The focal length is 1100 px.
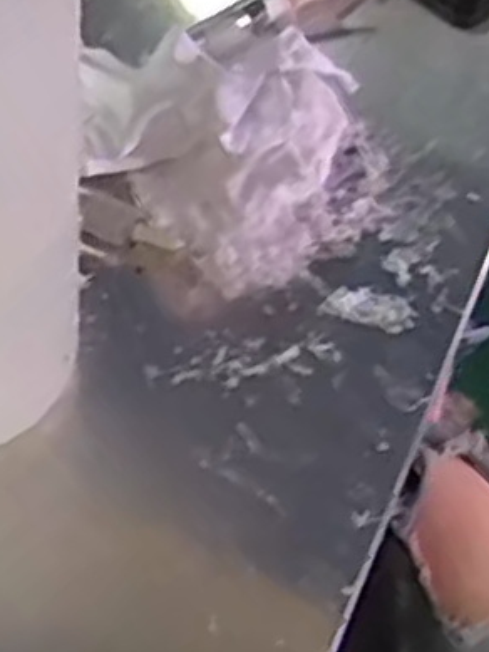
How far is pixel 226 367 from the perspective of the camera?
41.3 centimetres

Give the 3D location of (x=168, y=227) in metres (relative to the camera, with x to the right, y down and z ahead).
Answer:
(-0.031, -0.040, 0.440)

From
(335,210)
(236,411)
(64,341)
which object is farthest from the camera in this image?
(335,210)

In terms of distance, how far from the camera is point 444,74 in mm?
516

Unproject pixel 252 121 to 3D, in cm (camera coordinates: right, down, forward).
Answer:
(0.3, -7.7, 41.3)

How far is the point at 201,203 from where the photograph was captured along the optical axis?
0.441 meters

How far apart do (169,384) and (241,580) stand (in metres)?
0.078

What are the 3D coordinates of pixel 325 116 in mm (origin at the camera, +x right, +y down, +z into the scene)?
(32, -83, 436)

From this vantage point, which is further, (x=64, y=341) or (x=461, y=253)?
(x=461, y=253)

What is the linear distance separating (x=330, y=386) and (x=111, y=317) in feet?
0.286

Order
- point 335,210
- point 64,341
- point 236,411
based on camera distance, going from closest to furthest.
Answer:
1. point 64,341
2. point 236,411
3. point 335,210

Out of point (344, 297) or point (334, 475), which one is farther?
point (344, 297)

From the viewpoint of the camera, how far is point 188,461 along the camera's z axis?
0.388 m

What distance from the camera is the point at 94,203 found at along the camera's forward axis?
0.431 m

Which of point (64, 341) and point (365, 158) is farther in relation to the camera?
point (365, 158)

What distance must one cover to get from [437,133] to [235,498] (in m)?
0.204

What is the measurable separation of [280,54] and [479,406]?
0.931 meters

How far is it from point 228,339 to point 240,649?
116 mm

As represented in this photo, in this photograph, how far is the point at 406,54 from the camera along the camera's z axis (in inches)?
20.48

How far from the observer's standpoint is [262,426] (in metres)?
0.403

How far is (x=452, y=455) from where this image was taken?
1.627ft

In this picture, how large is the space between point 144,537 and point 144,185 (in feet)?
0.486

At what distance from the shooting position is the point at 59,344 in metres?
0.365
